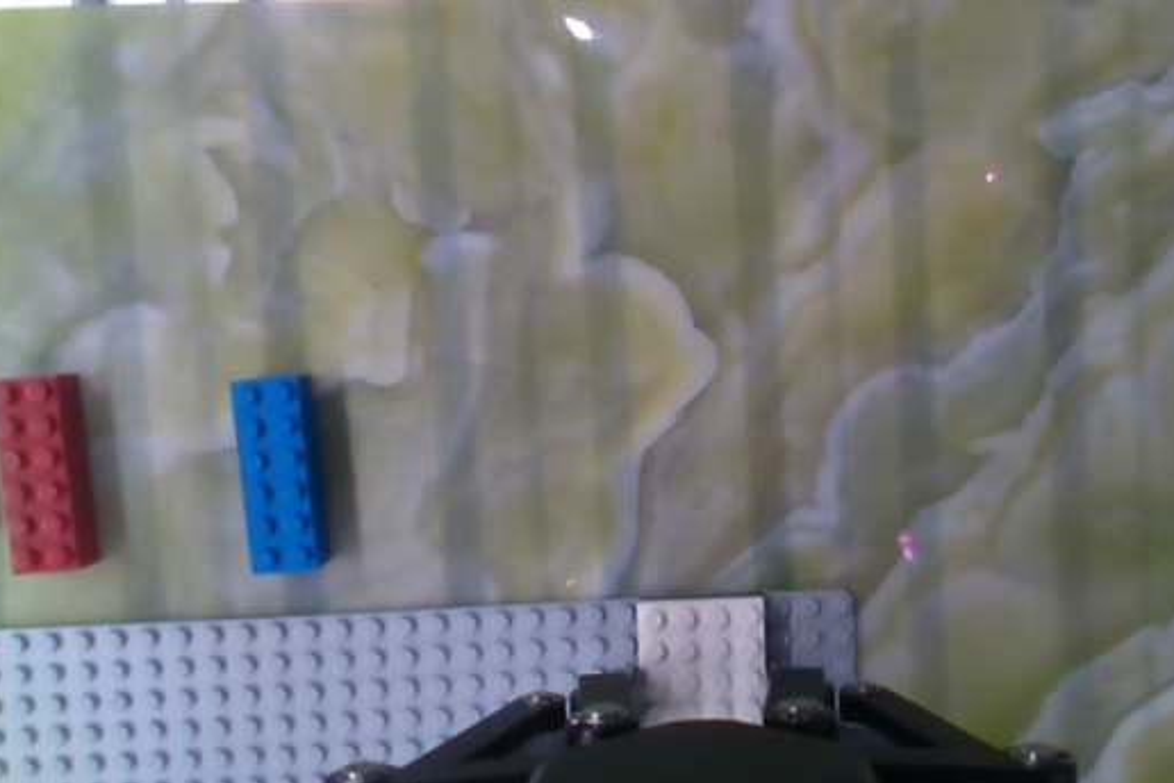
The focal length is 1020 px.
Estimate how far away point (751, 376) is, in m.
0.265
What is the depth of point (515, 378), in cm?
26.2
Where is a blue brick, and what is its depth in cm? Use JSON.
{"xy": [280, 463], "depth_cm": 24.8}
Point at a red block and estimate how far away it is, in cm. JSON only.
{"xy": [37, 401], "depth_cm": 24.5}
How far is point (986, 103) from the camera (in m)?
0.264
